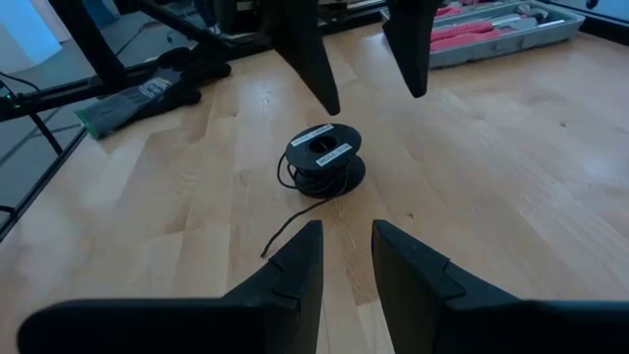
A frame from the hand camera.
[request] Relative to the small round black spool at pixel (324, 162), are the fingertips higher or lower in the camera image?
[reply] Lower.
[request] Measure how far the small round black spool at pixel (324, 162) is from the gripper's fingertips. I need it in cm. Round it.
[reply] 16cm.
